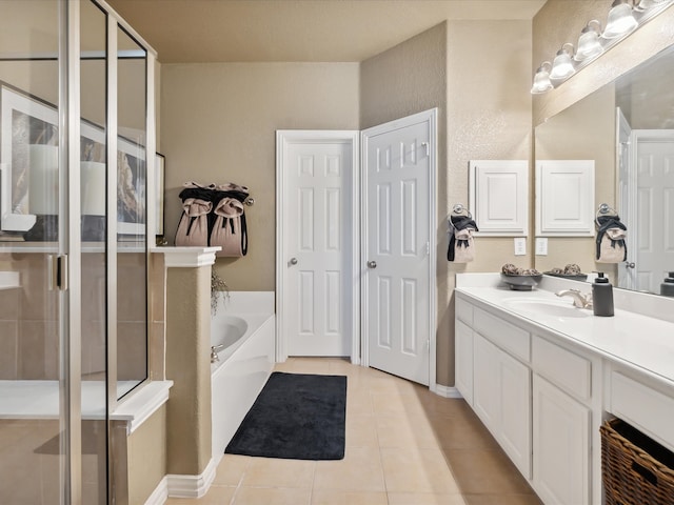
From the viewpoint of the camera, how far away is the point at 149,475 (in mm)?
1459

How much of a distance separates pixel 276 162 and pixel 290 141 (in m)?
0.24

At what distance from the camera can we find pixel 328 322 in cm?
346

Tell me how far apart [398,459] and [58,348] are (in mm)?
1592

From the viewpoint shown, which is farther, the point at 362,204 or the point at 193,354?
the point at 362,204

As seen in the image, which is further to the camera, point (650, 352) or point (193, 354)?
point (193, 354)

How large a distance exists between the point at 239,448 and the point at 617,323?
6.22 ft

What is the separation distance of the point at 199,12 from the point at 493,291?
2805mm

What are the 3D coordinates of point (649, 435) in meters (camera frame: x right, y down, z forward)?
(0.82, 0.48, 0.97)

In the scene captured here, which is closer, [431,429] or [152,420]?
[152,420]

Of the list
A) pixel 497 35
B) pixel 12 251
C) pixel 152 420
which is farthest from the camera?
pixel 497 35

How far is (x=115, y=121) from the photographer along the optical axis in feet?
4.29

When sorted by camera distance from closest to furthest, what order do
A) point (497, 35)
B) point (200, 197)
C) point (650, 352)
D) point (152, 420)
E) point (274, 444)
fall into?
point (650, 352) → point (152, 420) → point (274, 444) → point (497, 35) → point (200, 197)

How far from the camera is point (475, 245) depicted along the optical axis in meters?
2.70

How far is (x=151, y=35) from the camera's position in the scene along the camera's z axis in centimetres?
291

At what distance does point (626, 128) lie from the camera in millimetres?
1786

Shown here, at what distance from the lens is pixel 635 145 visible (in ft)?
5.60

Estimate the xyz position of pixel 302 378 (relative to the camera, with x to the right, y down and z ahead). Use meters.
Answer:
(-0.27, 1.01, 2.97)

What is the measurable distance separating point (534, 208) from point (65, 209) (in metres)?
2.72

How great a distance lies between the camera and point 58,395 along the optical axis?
106 centimetres

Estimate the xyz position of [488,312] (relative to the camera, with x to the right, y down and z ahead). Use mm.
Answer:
(835, 335, 2043)

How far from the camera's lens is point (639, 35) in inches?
67.9

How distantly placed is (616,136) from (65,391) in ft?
8.31
